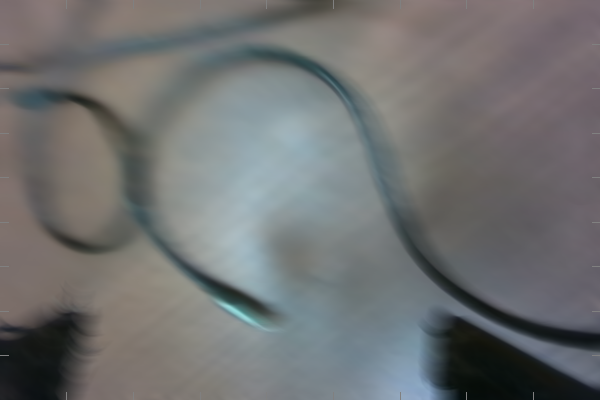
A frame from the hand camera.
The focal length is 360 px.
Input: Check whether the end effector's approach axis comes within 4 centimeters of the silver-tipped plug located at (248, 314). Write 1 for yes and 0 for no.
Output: 0
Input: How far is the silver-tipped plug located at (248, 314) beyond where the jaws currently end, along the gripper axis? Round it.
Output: 9 centimeters
